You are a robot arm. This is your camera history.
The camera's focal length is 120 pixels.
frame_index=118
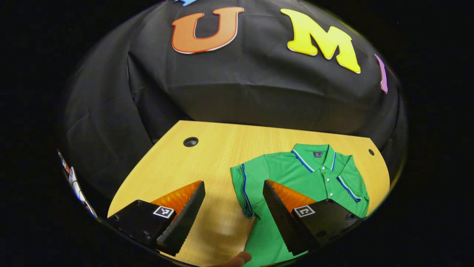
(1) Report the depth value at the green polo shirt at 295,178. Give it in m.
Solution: 0.248 m
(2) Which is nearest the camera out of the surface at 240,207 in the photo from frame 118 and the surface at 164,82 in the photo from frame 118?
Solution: the surface at 240,207 in the photo from frame 118
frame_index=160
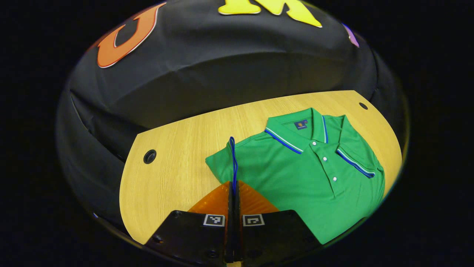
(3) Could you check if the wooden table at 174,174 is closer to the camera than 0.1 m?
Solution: no
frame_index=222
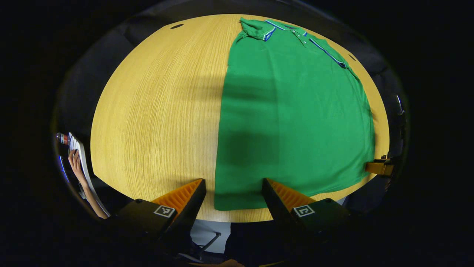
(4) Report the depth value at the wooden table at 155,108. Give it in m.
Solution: 0.142 m
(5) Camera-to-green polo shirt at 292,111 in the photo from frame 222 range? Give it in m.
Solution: 0.143 m
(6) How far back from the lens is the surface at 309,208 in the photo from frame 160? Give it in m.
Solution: 0.128 m
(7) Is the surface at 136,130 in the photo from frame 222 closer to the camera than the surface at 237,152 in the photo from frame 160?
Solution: yes
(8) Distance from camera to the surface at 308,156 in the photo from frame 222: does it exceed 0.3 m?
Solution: no
